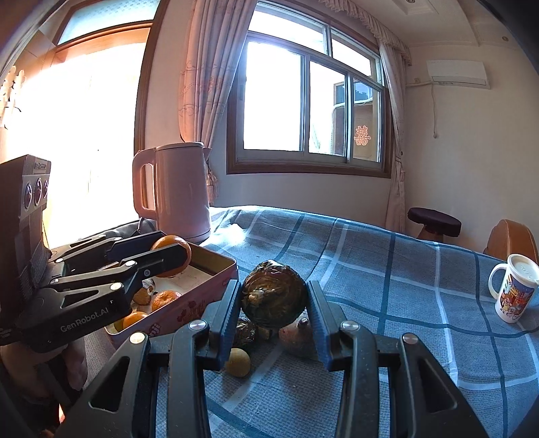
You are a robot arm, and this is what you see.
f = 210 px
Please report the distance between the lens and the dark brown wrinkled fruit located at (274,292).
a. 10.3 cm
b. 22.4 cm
a
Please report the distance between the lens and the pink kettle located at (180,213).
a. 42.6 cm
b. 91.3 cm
a
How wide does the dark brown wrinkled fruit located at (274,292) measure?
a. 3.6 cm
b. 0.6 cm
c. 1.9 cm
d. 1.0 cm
a
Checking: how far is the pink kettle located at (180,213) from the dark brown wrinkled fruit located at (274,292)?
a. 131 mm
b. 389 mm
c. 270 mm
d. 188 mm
b
